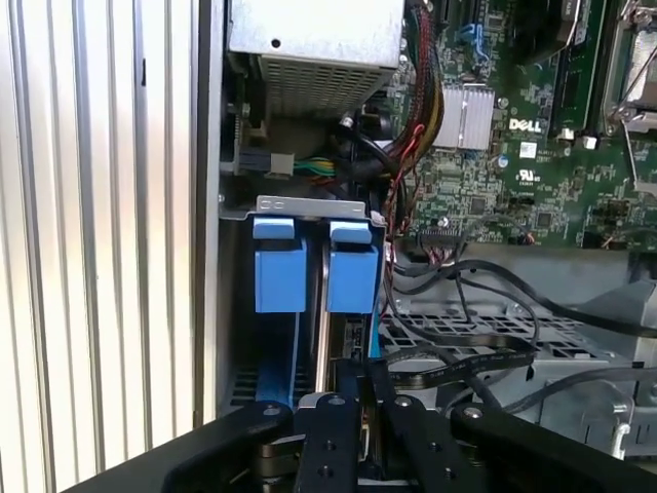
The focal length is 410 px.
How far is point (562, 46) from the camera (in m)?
0.237
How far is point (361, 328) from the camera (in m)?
0.180
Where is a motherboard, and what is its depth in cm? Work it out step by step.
Position in the image: (548, 168)
Edge pixels: (531, 239), (541, 35)
Size in pixels = √((541 − 531)² + (239 − 35)²) = 204 px
True size ≈ 14.9 cm
Depth = focal length × true size / size in pixels = 410 × 14.9 / 204 = 29.9 cm
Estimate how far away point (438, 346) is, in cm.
26.1
